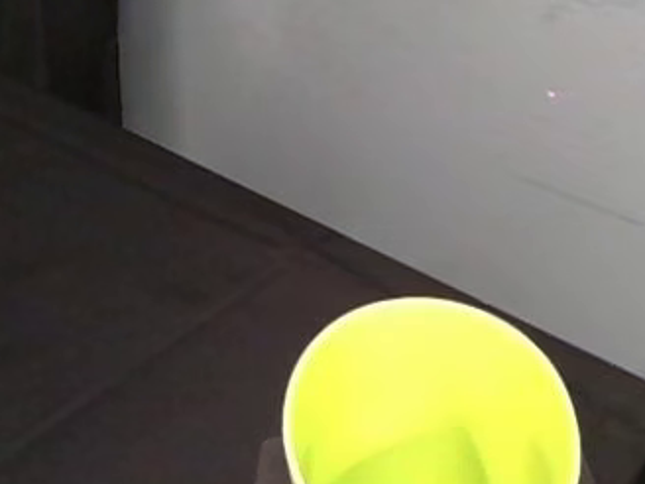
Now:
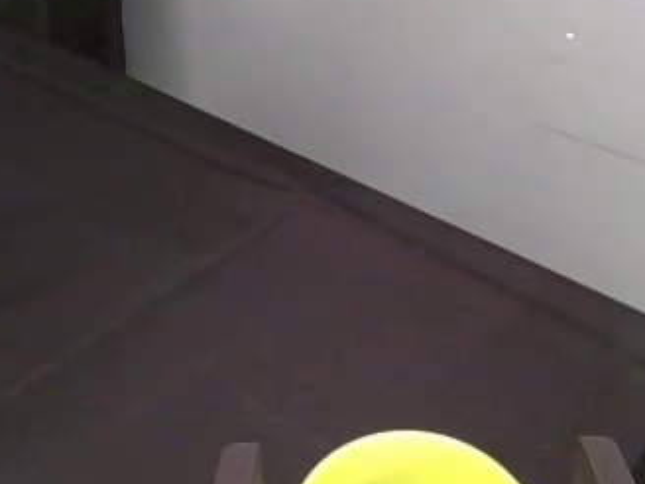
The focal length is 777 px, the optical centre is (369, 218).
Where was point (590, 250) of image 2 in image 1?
[572, 300]
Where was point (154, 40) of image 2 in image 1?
[148, 87]
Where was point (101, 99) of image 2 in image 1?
[100, 153]
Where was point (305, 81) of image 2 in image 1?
[296, 131]
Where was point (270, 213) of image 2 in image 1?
[264, 268]
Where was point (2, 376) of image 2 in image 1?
[8, 429]
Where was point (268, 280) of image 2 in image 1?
[263, 334]
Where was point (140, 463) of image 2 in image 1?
out of view
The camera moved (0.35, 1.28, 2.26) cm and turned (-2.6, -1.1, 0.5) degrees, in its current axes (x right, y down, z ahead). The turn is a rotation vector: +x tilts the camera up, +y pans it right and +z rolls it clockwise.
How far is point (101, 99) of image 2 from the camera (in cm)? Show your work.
In image 1: (100, 153)
Lens distortion: small
Without the rotation = (100, 153) rotated by (2.6, 1.1, -0.5) degrees = (115, 120)
Shift in y = 120 - 99 = 21 px
Pixels from centre = 120 - 218 = -98 px
Depth = (focal length * move down - pixels from centre * move ahead) / shift = (777 * 1.28 - (-98) * 2.26) / 21 = (994.56 - (-221.48)) / 21 = 1216.04 / 21 = 57.9 cm
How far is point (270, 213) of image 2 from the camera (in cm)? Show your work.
In image 1: (264, 268)
Lens distortion: small
Without the rotation = (264, 268) rotated by (2.6, 1.1, -0.5) degrees = (280, 233)
Shift in y = 233 - 213 = 20 px
Pixels from centre = 233 - 218 = 15 px
Depth = (focal length * move down - pixels from centre * move ahead) / shift = (777 * 1.28 - 15 * 2.26) / 20 = (994.56 - 33.9) / 20 = 960.66 / 20 = 48.0 cm
